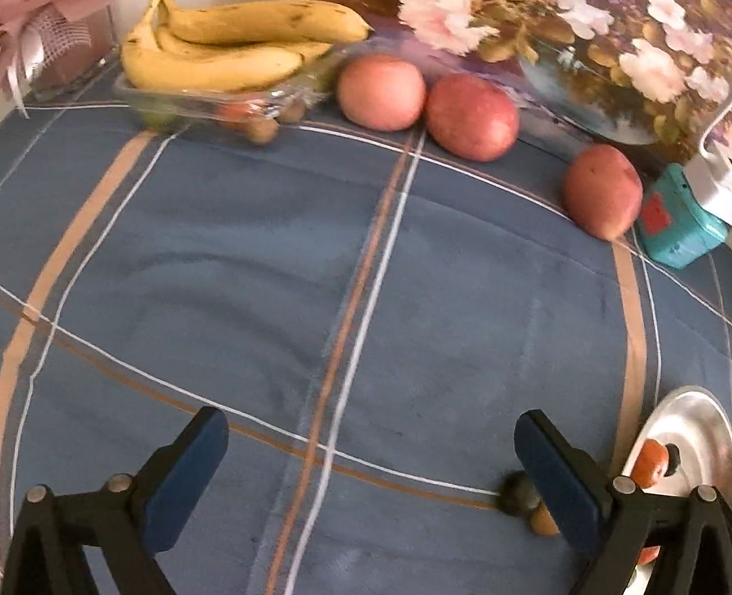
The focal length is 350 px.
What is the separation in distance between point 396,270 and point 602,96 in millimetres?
274

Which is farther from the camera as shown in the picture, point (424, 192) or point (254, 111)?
point (424, 192)

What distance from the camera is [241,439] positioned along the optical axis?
6.30 inches

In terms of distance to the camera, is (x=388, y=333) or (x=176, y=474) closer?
(x=176, y=474)

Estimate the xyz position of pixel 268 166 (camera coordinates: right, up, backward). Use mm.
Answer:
(-72, 97, -235)

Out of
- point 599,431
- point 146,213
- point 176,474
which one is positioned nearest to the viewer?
point 176,474

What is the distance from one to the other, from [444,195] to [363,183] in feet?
0.199

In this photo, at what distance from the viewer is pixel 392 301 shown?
0.671 feet

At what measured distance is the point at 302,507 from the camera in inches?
5.91

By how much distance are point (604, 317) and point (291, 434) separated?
232mm

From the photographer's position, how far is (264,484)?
0.499 feet

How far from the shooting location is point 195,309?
185mm

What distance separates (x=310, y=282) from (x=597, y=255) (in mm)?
236

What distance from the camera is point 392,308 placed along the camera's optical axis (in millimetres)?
203

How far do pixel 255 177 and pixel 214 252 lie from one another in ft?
0.219

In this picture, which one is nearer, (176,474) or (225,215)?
(176,474)

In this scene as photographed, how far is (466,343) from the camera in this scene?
0.199m

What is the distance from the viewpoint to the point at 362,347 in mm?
191

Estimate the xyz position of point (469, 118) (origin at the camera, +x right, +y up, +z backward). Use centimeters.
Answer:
(7.9, 13.9, -23.2)

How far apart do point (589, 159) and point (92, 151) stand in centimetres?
44.5

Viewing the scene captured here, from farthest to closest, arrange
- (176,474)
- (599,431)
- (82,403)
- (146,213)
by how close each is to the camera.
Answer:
(146,213) > (599,431) > (82,403) > (176,474)

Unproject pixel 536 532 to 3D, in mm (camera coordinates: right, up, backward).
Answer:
(103, -141, -153)

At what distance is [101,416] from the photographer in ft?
0.487
